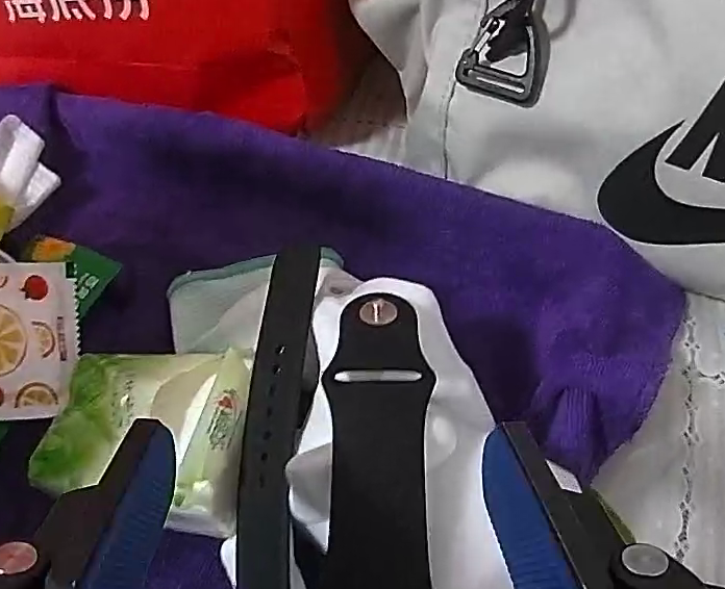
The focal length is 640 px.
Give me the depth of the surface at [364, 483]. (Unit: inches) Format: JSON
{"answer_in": 5.5}
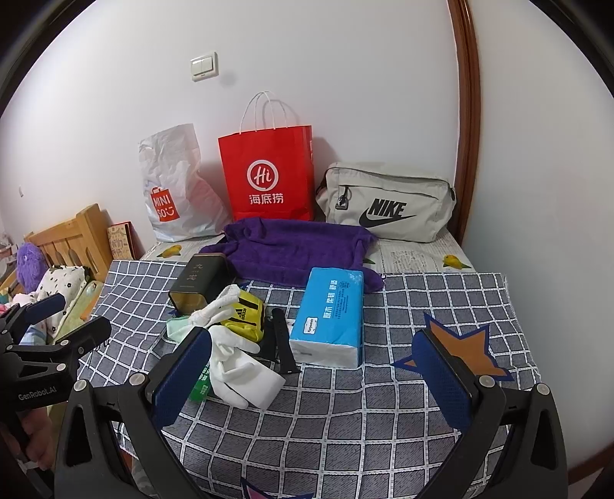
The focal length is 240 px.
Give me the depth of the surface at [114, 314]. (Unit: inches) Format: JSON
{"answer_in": 14.9}
